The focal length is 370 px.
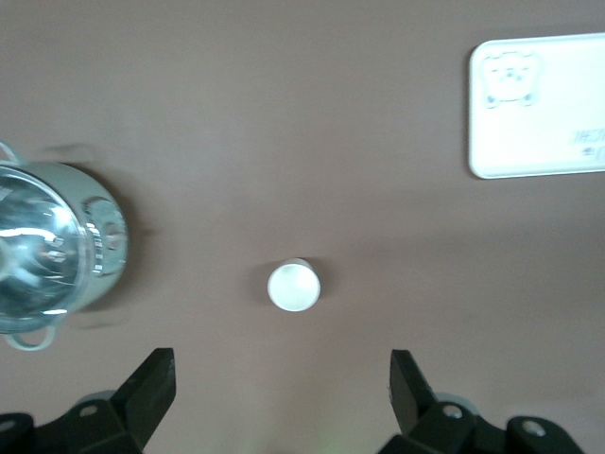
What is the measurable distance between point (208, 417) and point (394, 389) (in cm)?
66.7

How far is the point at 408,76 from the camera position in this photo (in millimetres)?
604

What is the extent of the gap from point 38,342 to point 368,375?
0.597 metres

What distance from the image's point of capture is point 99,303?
65.7 centimetres

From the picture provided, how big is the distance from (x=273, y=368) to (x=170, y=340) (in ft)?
0.645

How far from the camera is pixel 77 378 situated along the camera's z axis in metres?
0.680

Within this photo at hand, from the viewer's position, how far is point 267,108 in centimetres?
60.8

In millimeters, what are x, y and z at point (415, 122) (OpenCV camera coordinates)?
(185, -183, 615)

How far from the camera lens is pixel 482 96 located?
60.8cm

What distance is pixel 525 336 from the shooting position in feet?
2.227

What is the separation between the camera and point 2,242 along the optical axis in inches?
18.92

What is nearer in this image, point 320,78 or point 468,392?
point 320,78

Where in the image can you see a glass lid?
[47,251]

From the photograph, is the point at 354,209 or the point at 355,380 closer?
the point at 354,209

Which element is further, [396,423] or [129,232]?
[396,423]

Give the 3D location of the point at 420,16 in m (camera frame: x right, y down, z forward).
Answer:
(0.186, -0.348, 0.590)

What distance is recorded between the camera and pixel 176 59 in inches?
23.36

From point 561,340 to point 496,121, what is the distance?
0.427 meters
